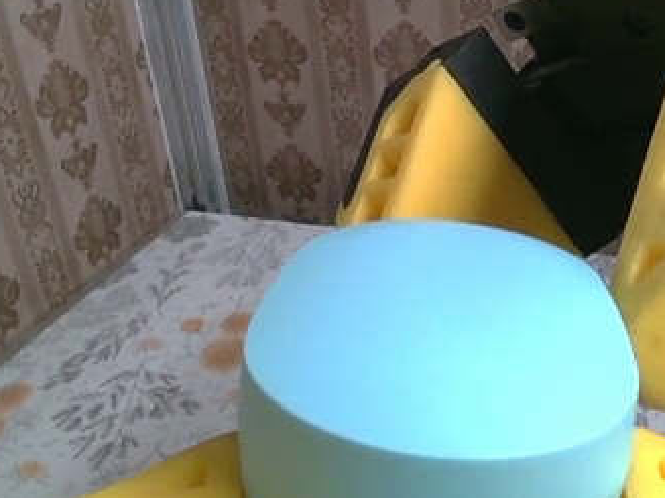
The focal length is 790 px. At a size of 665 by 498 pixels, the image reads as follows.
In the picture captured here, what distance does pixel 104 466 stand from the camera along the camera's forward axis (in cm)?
55.2

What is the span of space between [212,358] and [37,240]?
0.711 feet

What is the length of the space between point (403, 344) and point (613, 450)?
0.80 inches

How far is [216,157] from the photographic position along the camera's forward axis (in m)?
0.903

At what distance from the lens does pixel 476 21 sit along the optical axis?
705 millimetres

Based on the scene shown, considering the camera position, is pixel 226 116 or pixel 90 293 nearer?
pixel 90 293

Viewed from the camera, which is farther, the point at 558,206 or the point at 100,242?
the point at 100,242

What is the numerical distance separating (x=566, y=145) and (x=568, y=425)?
0.128 m

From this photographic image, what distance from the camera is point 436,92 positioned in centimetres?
16.4

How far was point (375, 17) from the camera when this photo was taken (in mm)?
745

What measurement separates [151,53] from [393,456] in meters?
0.830

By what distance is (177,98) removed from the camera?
2.830 feet

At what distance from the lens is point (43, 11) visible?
0.707 m

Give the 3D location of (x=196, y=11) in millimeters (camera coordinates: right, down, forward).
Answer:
(-141, -249, 827)

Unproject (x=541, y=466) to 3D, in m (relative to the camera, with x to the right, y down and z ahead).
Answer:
(0.017, 0.017, 0.063)

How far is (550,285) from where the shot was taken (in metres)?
0.080

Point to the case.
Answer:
[442, 429]

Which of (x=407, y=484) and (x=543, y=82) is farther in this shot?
(x=543, y=82)
